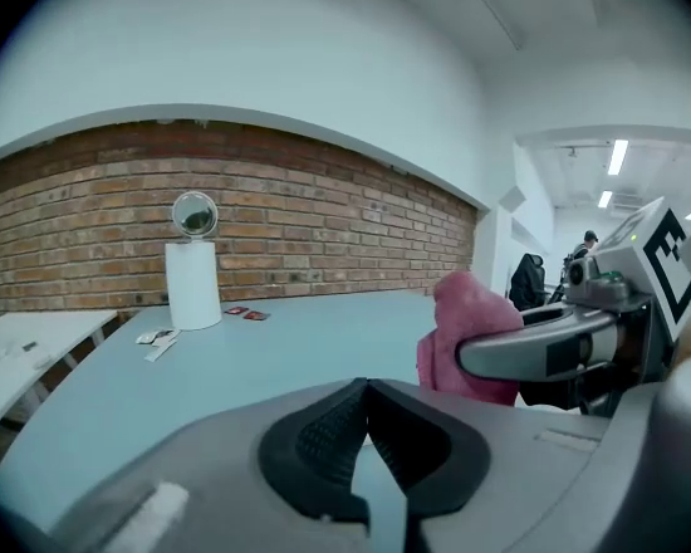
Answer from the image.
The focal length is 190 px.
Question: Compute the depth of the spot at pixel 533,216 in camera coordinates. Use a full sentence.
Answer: The camera sees the spot at pixel 533,216 at a depth of 204.9 centimeters.

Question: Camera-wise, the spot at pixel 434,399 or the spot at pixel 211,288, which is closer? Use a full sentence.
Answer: The nearer to the camera, of the spot at pixel 434,399 and the spot at pixel 211,288, is the spot at pixel 434,399.

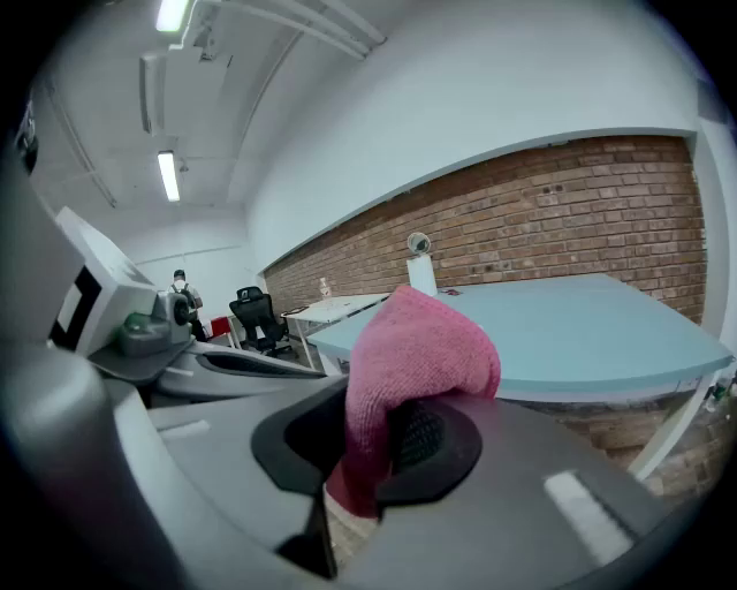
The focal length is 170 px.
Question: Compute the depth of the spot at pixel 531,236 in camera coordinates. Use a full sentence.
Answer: The camera sees the spot at pixel 531,236 at a depth of 67.9 centimeters.

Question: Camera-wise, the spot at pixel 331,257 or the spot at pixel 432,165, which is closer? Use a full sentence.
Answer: The nearer to the camera, of the spot at pixel 331,257 and the spot at pixel 432,165, is the spot at pixel 432,165.

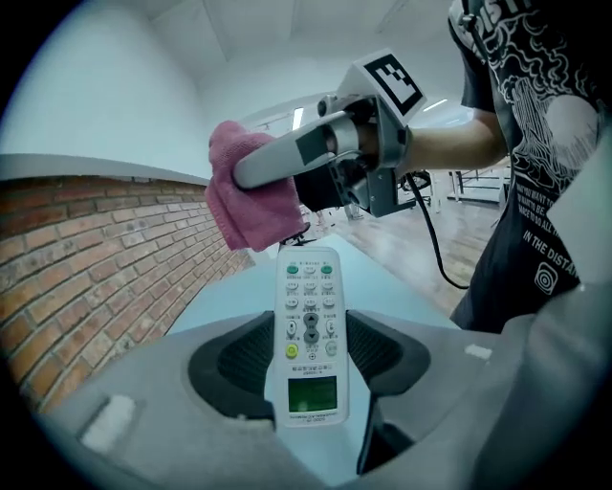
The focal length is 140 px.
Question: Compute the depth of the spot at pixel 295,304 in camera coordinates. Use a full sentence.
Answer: The camera sees the spot at pixel 295,304 at a depth of 8.7 centimeters.

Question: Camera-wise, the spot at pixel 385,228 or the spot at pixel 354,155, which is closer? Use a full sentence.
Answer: The nearer to the camera, of the spot at pixel 385,228 and the spot at pixel 354,155, is the spot at pixel 354,155.

